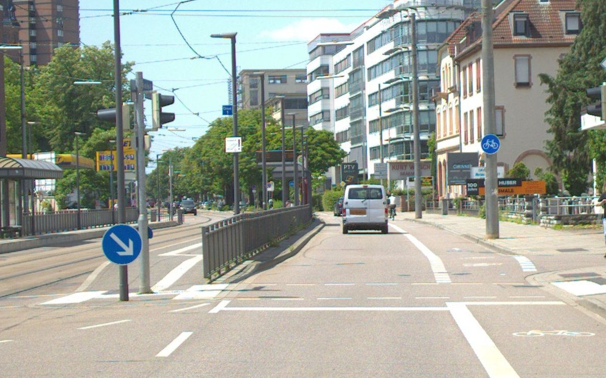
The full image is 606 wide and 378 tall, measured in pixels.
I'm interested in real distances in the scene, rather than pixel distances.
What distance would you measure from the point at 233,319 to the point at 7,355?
5.02 metres

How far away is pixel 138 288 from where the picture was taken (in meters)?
30.5

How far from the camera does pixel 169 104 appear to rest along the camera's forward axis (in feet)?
89.0

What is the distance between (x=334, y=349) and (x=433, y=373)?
9.37ft

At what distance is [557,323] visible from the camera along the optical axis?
21.4 m

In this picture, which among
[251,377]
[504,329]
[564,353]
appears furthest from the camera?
[504,329]

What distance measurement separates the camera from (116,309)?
25.0 meters

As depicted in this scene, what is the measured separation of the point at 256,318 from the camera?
22.2 meters

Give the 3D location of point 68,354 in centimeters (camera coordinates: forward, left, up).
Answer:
(1760, 235, -166)

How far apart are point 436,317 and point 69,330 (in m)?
4.98

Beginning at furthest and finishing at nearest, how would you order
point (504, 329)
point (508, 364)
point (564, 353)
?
point (504, 329) > point (564, 353) > point (508, 364)

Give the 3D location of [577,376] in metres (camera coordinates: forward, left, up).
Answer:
(15.36, -2.43, -1.64)

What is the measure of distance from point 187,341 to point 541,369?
14.8ft

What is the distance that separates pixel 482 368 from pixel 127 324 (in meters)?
6.83

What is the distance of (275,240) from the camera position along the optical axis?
41.6m

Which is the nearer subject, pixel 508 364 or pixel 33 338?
pixel 508 364

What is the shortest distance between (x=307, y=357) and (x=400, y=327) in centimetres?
419

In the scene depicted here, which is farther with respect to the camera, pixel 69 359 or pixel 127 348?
pixel 127 348

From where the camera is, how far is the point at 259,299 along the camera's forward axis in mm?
26569

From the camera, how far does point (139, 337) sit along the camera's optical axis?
19823 millimetres

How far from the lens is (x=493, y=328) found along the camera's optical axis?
20731 millimetres

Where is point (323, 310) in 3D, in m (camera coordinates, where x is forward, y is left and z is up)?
(24.10, -0.28, -1.67)

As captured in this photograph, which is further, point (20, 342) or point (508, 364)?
point (20, 342)
